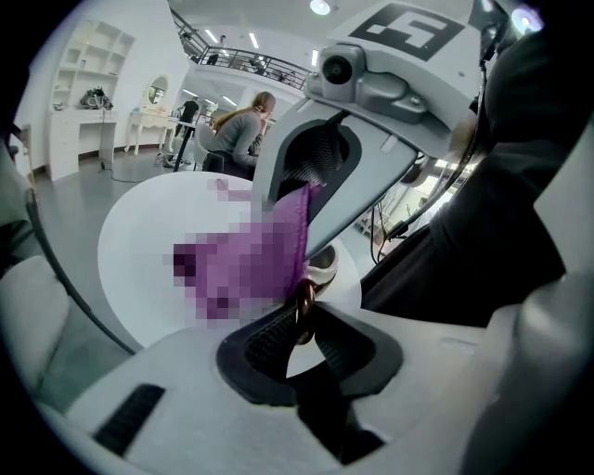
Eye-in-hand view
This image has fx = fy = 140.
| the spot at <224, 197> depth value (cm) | 30.2 |
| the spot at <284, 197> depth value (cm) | 10.5 |
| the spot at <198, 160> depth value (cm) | 80.3 |
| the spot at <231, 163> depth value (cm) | 90.6 |
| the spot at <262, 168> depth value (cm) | 10.9 |
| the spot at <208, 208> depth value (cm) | 24.3 |
